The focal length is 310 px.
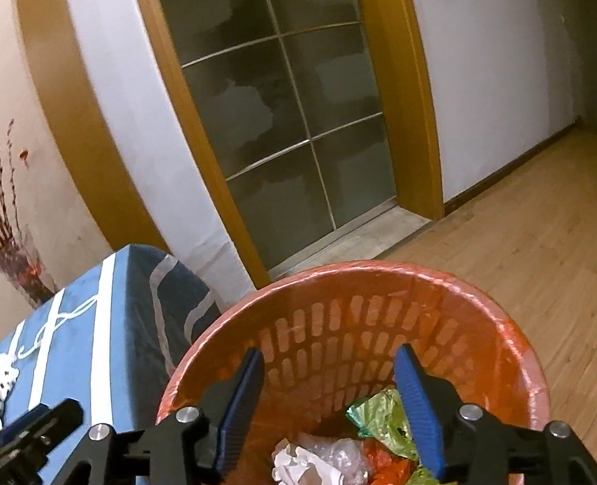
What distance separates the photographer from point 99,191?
77.7 cm

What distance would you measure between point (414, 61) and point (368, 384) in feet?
4.18

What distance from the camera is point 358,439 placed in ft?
1.12

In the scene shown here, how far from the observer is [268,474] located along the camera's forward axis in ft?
0.88

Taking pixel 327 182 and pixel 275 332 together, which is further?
pixel 327 182

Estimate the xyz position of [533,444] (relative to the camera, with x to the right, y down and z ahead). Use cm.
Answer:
(6.0, 5.2, 5.2)

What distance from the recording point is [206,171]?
91.8 centimetres

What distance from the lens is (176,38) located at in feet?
3.09

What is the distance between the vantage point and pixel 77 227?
2.579 ft

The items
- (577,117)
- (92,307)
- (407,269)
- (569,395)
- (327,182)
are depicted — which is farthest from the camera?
(577,117)

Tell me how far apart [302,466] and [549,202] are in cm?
189.9

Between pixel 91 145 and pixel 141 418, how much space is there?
2.645 ft

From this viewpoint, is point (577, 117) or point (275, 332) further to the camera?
point (577, 117)

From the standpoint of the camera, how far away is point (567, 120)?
2.00 meters

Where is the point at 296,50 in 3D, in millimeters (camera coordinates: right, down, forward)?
(-30, -822, 1165)

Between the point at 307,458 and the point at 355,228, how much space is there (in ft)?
4.77

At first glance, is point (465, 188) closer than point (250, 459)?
No

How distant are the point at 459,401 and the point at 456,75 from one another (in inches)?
63.95

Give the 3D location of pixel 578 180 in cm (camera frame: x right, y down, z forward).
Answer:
(187.6, -49.4, 147.4)

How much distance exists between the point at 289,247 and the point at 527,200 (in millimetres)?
1383

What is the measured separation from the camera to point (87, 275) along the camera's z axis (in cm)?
46.5

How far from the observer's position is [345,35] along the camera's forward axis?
4.005 ft

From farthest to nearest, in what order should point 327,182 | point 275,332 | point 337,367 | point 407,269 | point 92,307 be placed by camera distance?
point 327,182
point 92,307
point 337,367
point 275,332
point 407,269
